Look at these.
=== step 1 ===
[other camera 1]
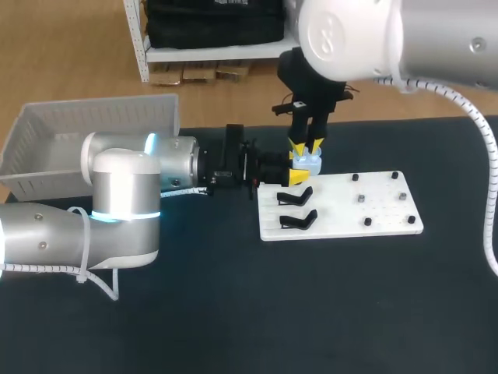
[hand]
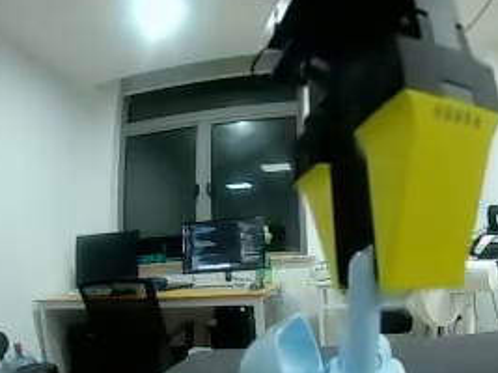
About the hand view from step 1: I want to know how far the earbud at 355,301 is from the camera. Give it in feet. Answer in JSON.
{"result_ft": 0.3}
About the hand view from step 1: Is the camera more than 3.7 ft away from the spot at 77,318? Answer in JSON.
{"result": true}
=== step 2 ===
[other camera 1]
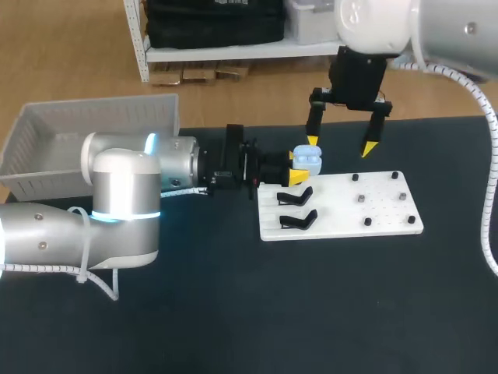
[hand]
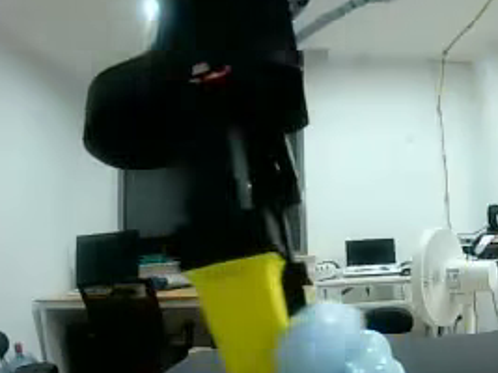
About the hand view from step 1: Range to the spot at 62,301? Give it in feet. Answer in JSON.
{"result_ft": 7.0}
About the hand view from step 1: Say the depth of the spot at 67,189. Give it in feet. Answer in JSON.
{"result_ft": 9.3}
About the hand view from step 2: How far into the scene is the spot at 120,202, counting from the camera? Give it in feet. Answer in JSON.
{"result_ft": 10.9}
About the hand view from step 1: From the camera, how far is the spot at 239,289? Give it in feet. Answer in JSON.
{"result_ft": 7.2}
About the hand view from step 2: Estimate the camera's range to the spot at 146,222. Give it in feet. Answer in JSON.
{"result_ft": 10.6}
